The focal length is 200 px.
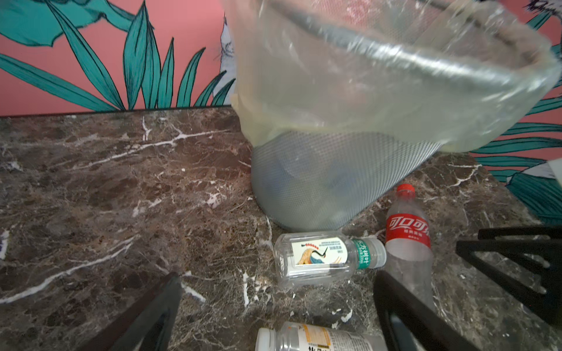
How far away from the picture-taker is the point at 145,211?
316 millimetres

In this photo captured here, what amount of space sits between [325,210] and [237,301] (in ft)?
0.542

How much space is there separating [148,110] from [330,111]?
0.460m

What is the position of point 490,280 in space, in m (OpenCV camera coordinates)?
(0.377, 0.183, 0.345)

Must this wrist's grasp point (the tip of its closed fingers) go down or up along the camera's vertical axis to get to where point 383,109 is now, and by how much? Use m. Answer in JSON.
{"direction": "up", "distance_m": 0.085}

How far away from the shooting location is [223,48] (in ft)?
1.455

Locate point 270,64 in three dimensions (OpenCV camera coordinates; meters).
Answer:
(-0.004, -0.066, 0.134)

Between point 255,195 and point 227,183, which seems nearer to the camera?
point 255,195

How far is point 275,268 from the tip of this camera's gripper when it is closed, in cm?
21.8

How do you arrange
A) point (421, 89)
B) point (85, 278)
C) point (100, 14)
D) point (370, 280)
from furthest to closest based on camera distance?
point (100, 14) > point (370, 280) > point (85, 278) > point (421, 89)

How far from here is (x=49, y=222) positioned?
0.926 ft

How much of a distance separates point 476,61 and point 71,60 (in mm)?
573

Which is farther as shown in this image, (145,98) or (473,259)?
(145,98)

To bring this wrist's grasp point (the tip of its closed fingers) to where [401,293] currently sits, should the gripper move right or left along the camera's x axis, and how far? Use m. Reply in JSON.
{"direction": "right", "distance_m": 0.050}

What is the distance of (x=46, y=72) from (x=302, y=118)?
1.714 ft

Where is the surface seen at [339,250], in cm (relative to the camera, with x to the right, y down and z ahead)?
(8.7, 10.4, 26.9)

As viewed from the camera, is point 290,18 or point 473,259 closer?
point 290,18

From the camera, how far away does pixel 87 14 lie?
33.4 centimetres

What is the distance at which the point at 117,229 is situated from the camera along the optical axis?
293 mm

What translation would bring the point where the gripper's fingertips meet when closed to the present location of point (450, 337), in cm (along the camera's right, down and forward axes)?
(5.3, -0.4, -3.6)

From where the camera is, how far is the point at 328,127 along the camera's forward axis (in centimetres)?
13.8

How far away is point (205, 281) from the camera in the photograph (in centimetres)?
27.3

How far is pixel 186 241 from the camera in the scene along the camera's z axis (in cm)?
30.0

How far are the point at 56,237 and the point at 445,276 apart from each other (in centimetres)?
60.4

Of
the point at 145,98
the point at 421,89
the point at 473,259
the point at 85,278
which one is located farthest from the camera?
the point at 145,98

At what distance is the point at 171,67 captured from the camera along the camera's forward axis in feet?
1.423

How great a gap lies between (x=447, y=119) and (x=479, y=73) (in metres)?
0.026
